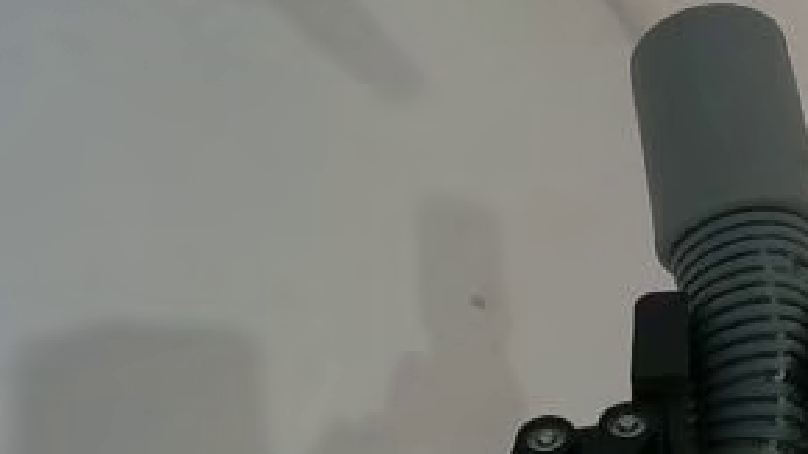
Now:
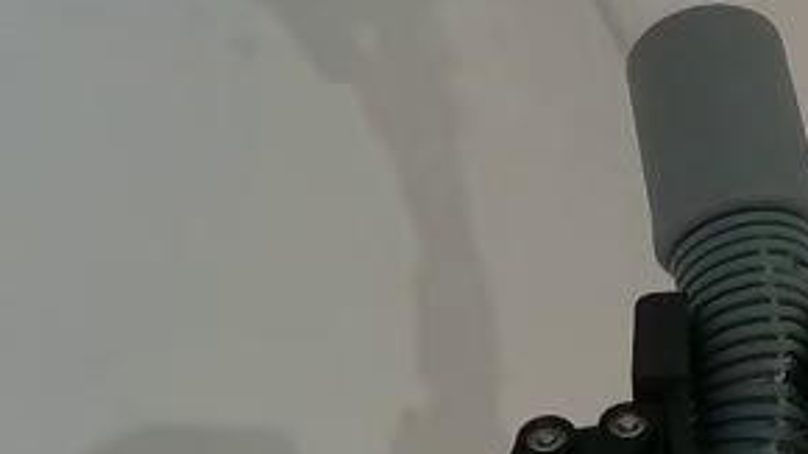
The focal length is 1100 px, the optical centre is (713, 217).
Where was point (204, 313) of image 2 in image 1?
out of view
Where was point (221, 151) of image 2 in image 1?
out of view
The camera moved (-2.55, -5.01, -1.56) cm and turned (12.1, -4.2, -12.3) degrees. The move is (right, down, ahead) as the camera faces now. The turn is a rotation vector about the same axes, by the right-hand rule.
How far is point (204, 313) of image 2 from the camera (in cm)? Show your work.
Same point in image 1: out of view, so can't triangulate
Depth: about 30.8 cm
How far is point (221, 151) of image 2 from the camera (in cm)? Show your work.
Same point in image 1: out of view, so can't triangulate
Depth: about 34.1 cm
